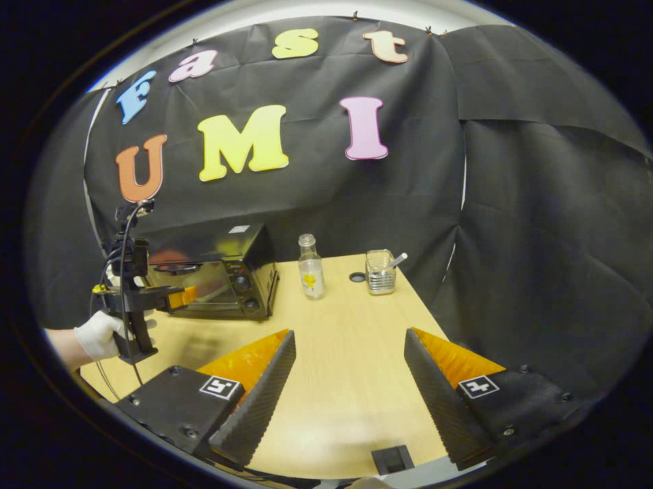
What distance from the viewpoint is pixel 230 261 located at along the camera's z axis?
16.60 inches

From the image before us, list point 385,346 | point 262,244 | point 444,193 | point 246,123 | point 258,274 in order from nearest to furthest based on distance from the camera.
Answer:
1. point 385,346
2. point 258,274
3. point 262,244
4. point 246,123
5. point 444,193

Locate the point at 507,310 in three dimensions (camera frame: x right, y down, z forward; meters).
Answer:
(0.726, 0.299, 0.614)

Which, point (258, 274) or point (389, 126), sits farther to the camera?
point (389, 126)

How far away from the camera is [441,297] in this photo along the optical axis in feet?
3.414

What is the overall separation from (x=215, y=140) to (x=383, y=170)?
0.658 metres

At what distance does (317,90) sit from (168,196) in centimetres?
73.3

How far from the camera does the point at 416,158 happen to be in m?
0.747

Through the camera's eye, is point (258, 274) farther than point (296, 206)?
No

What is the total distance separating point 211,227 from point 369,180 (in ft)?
2.093

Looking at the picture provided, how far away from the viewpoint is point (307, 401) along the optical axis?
0.282 metres

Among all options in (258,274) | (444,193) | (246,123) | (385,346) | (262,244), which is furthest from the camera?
(444,193)

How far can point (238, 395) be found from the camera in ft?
0.204

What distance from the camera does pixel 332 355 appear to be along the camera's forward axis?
386 mm

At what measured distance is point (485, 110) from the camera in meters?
0.516

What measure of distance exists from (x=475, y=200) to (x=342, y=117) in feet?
2.172

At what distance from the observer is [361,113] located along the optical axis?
66.1 cm

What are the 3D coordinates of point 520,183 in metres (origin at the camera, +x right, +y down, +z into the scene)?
(0.666, -0.255, 0.500)

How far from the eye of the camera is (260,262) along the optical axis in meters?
0.522

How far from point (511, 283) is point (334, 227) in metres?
0.756

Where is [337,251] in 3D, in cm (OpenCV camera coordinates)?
(4.2, 3.3, 87.7)

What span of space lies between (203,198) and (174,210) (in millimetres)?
145

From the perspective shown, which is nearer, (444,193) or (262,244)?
(262,244)
